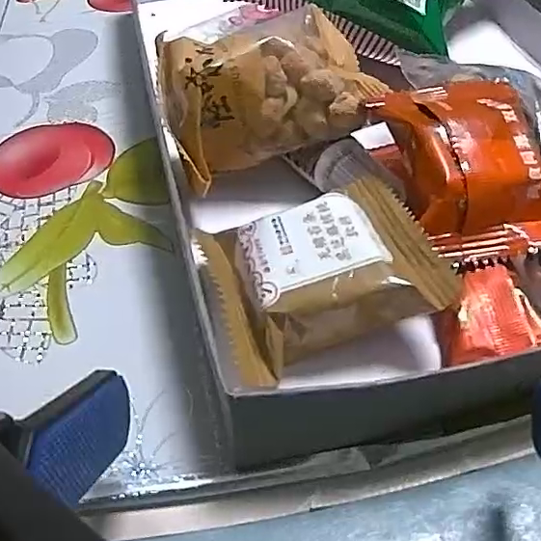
Q1. In a horizontally flipped copy of this photo, which side of the beige biscuit pack at (331, 271) would the orange pack at (480, 155) be on: left or right? Answer in JSON.
A1. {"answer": "left"}

Q2. To push the grey shallow box at (379, 420) off the nearer of the photo's left and right edges, which side of it do I poke, right or left? Answer in JSON.
A2. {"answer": "left"}

Q3. After a horizontal flip (left swapped with right), which half of the image would the part of the grey shallow box at (379, 420) be in, left or right? Answer in JSON.
A3. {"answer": "left"}

Q4. Would a coin placed midway between the orange pack at (480, 155) and the beige biscuit pack at (331, 271) be on the right of the beige biscuit pack at (331, 271) in the photo? Answer in JSON.
A4. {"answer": "yes"}

